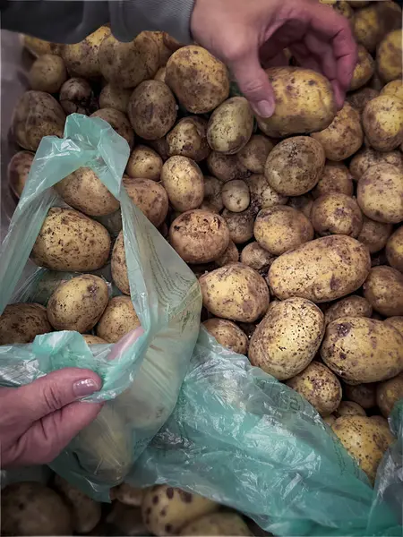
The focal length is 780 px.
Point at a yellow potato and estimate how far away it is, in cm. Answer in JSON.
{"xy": [321, 269], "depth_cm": 68.8}
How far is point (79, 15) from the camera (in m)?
0.702
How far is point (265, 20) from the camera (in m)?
0.633
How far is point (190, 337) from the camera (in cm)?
65.5
